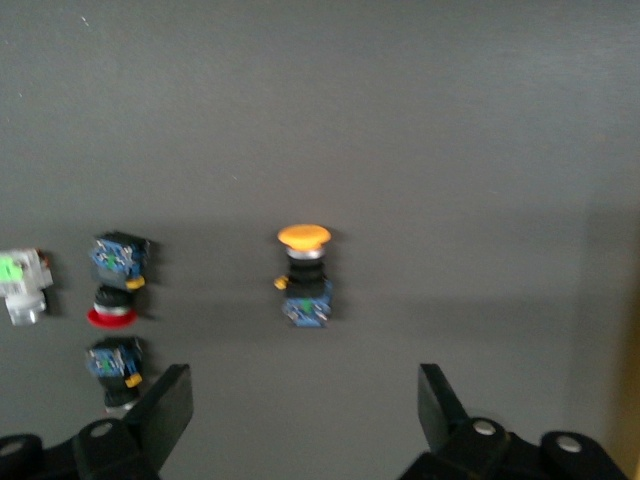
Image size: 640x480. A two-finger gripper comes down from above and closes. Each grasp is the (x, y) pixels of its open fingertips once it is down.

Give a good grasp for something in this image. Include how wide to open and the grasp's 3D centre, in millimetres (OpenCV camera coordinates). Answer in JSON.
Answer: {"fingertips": [[88, 335], [138, 408]], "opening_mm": 87, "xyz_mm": [-203, 127, 372]}

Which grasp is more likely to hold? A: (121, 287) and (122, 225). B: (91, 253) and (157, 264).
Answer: B

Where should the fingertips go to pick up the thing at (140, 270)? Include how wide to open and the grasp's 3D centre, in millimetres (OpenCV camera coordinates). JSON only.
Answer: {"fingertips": [[83, 243], [166, 274]], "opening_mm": 79, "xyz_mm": [-175, 15, 339]}

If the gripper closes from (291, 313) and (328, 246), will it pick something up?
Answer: No

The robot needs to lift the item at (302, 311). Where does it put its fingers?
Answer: [[267, 273], [343, 274]]

